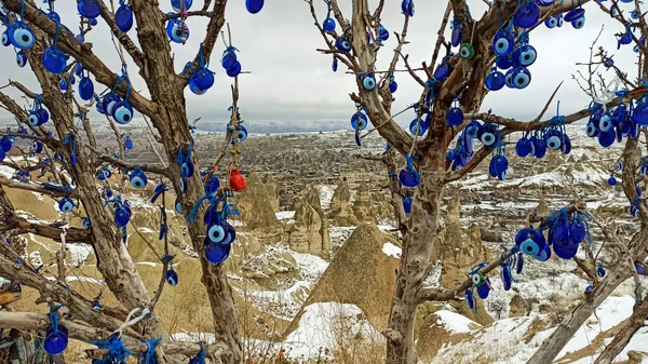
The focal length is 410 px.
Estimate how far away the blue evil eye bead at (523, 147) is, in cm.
177.2
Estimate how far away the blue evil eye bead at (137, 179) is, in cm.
181.9
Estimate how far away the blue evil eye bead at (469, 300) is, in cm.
224.0
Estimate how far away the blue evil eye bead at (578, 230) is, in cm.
150.8
